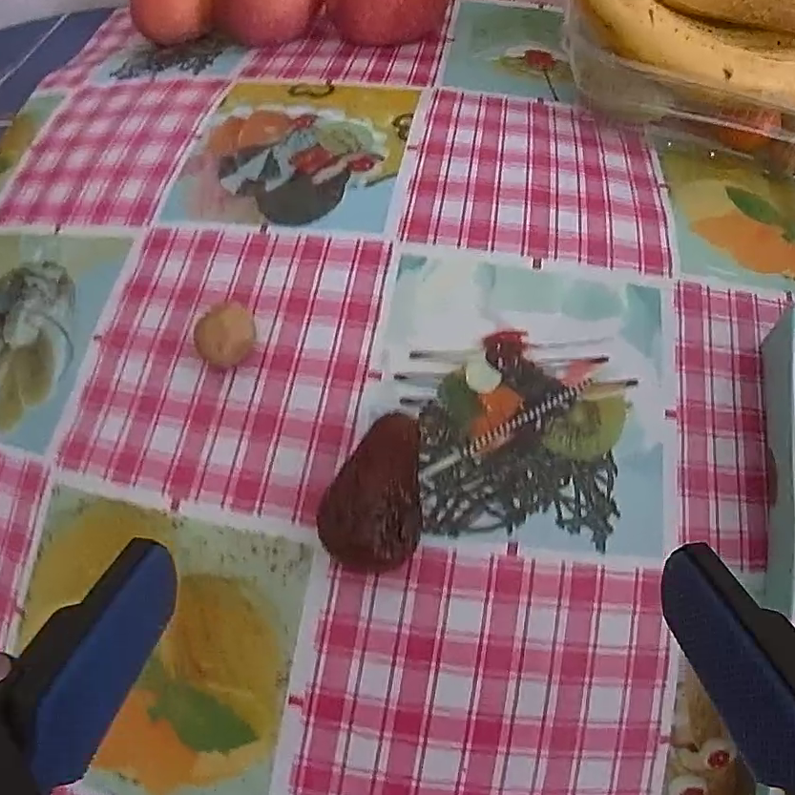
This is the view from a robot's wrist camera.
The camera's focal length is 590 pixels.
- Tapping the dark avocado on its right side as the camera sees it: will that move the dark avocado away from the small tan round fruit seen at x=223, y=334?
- No.
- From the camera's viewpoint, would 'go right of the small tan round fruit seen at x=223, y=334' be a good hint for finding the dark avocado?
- Yes.
